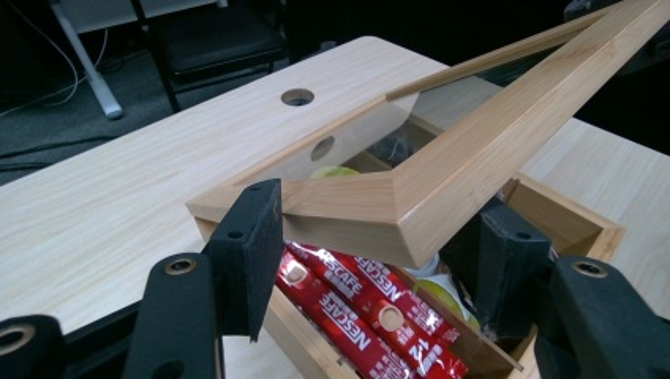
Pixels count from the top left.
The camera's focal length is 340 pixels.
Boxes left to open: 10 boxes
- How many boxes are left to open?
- 10 boxes
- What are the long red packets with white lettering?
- Nescafe coffee sticks
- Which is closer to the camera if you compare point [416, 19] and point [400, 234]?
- point [400, 234]
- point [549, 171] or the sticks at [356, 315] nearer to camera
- the sticks at [356, 315]
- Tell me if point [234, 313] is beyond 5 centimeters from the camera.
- yes
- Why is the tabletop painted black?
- The tabletop isn't black; it is a pale wood colour.
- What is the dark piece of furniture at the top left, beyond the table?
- It is a black chair.
